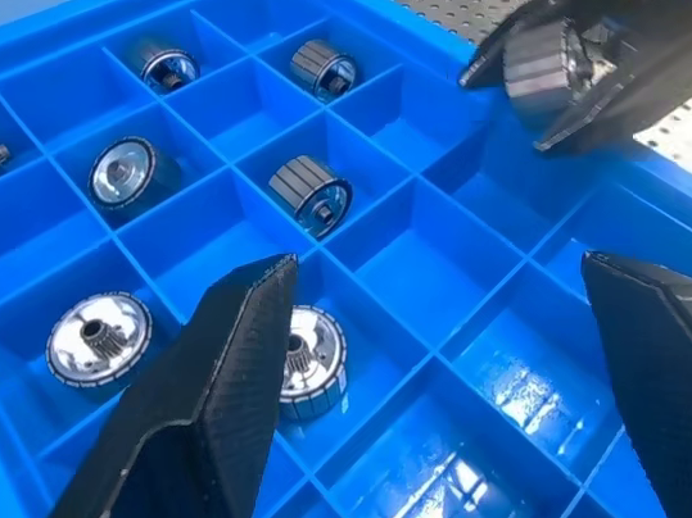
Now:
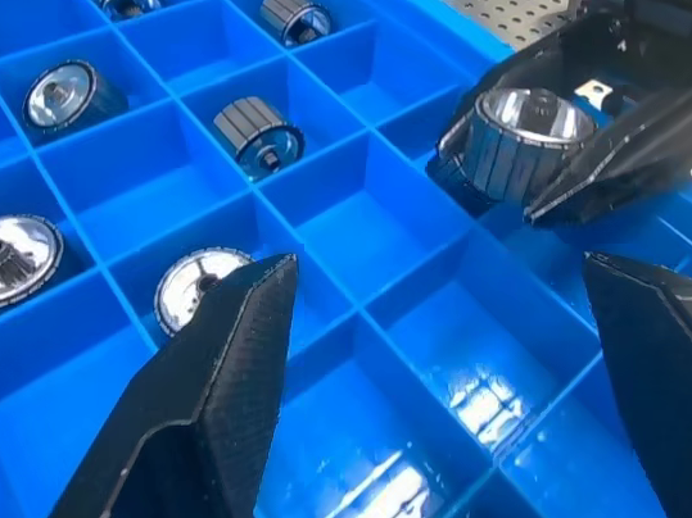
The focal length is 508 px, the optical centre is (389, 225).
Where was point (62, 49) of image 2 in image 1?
[116, 126]
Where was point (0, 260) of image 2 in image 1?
[100, 339]
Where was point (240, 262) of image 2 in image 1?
[318, 318]
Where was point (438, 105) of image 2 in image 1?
[472, 143]
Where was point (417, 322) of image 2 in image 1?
[481, 353]
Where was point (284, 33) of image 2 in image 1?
[316, 86]
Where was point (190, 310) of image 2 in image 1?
hidden
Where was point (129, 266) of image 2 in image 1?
hidden
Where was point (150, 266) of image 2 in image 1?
hidden
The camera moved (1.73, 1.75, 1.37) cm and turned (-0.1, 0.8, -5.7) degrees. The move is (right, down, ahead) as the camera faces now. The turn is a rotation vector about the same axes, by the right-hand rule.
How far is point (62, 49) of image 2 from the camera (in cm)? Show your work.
In image 1: (116, 126)
Lens distortion: too large to triangulate
Estimated depth ≈ 20.3 cm
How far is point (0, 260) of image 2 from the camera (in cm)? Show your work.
In image 1: (100, 339)
Lens distortion: too large to triangulate
Estimated depth ≈ 15.5 cm
